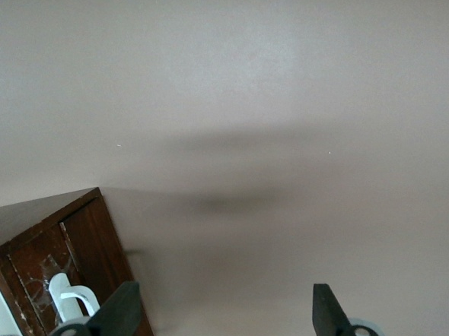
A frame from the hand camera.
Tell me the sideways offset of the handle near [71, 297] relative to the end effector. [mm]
left 196 mm
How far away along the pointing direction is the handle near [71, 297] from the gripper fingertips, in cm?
17.1 cm
